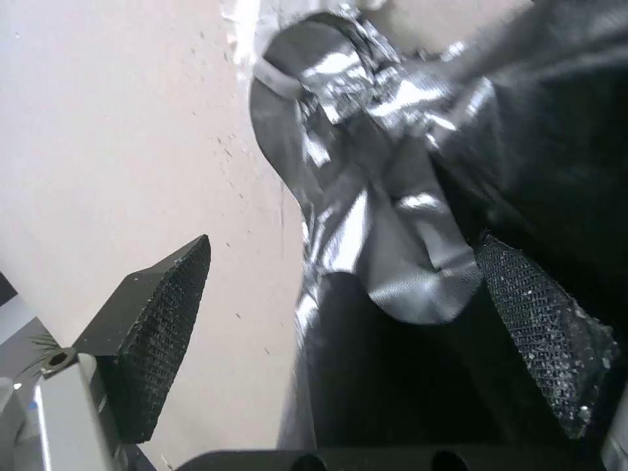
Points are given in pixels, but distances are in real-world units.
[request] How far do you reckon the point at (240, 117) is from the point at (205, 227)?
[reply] 105 millimetres
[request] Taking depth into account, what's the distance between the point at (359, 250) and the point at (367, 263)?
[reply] 5 millimetres
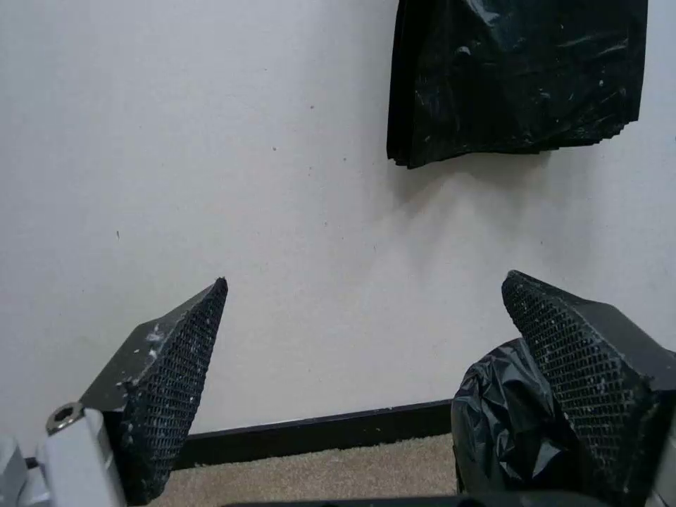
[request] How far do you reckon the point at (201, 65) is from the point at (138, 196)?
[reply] 182 millimetres
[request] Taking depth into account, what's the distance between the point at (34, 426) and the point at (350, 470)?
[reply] 574 millimetres
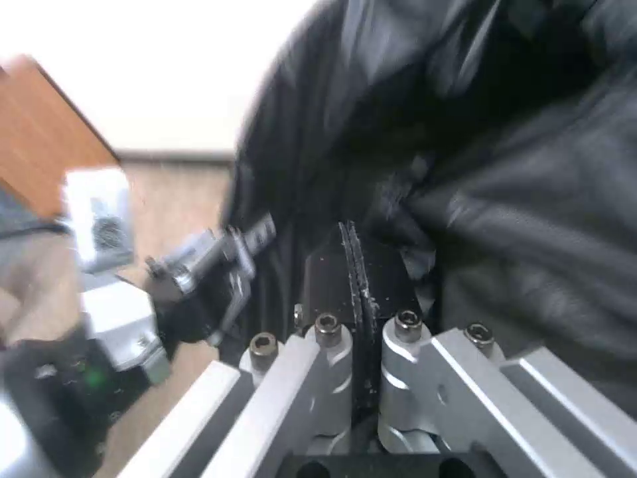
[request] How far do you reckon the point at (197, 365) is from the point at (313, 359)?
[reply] 731 millimetres
